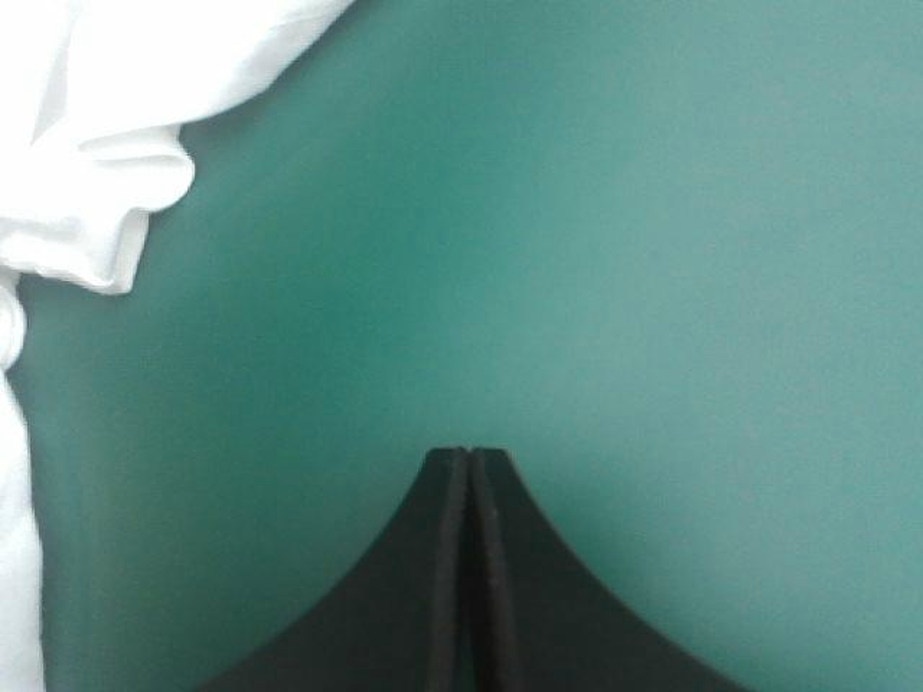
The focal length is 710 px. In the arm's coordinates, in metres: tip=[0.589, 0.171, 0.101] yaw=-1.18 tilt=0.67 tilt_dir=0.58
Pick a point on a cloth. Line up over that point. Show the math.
Cloth: at (104, 78)
Where the gripper would land: (480, 504)
Gap right in the image ≈ -0.088 m
Gap up in the image ≈ 0.094 m
Image right, in the arm's axes = (cos(yaw), sin(yaw)) = (cos(-1.18), sin(-1.18)) = (0.381, -0.925)
Image up, in the arm's axes = (-sin(yaw), cos(yaw)) = (0.925, 0.381)
Move = gap right * image right + gap up * image up = -0.088 * (0.381, -0.925) + 0.094 * (0.925, 0.381) = (0.053, 0.117) m
Target = tip + move = (0.589, 0.171) + (0.053, 0.117) = (0.642, 0.288) m
Distance to move = sqrt(0.053^2 + 0.117^2) = 0.128 m
Lined up to begin with (within 0.02 m)? 0.128 >= 0.02, so no
